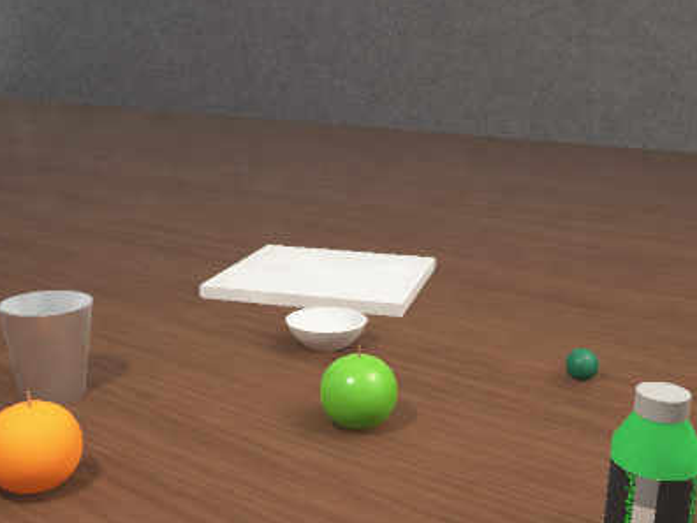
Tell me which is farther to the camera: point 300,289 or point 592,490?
point 300,289

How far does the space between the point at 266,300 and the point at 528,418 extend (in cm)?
40.1

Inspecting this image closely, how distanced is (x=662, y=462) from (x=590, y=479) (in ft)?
0.45

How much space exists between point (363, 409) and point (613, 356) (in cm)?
32.4

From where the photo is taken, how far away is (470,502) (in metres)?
0.55

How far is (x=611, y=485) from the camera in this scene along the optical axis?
18.82 inches

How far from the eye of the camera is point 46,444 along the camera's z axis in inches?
20.92

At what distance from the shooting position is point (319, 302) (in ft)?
3.16

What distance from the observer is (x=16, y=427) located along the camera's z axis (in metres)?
0.53

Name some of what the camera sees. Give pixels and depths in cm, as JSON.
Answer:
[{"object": "tray", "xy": [324, 279], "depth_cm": 108.5}, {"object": "cup", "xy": [48, 342], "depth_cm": 67.1}, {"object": "bowl", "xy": [326, 323], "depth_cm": 87.3}]

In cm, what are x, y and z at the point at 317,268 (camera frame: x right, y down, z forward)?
(-4.3, 1.0, 113.8)

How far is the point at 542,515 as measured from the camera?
1.751 feet

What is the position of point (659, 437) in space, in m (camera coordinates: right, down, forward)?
(0.175, 0.099, 0.455)

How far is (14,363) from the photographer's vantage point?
686mm

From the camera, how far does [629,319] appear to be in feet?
3.09

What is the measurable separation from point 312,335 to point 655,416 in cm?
40.5
